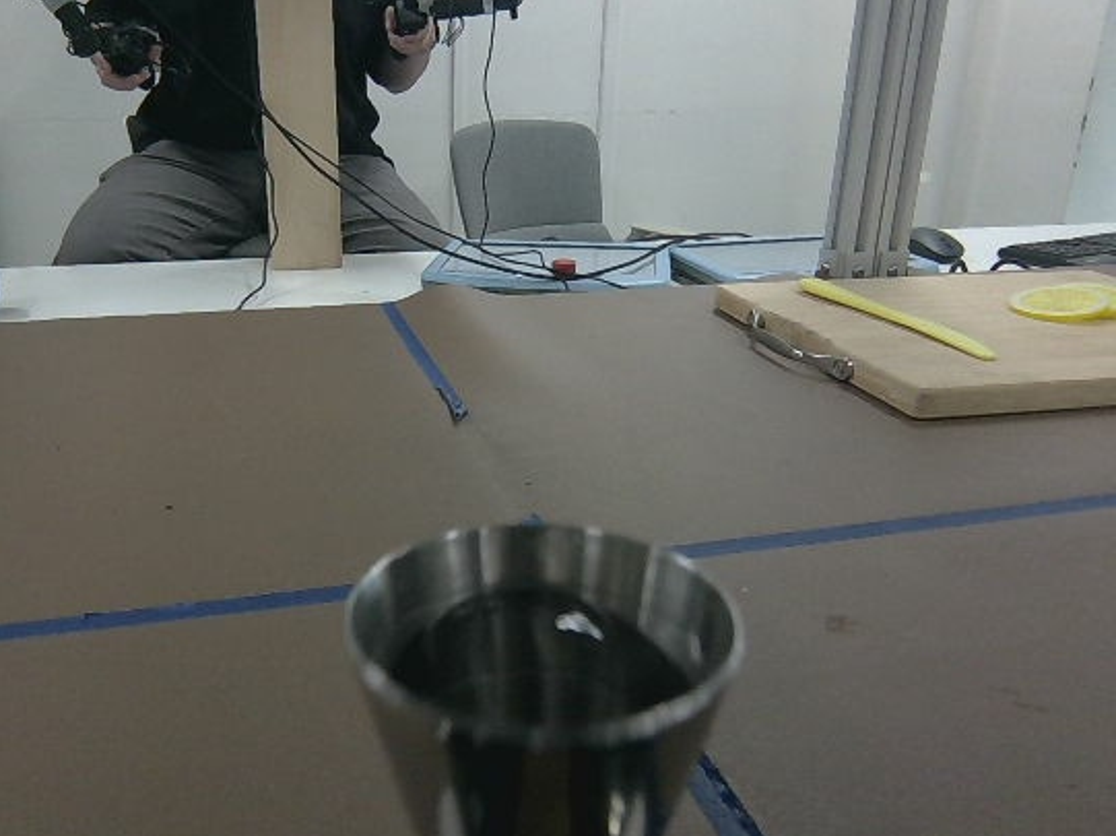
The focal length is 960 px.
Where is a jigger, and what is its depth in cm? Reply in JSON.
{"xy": [549, 667], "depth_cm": 17.7}
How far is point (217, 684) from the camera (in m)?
0.293
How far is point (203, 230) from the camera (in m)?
1.503
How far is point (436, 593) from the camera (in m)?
0.183
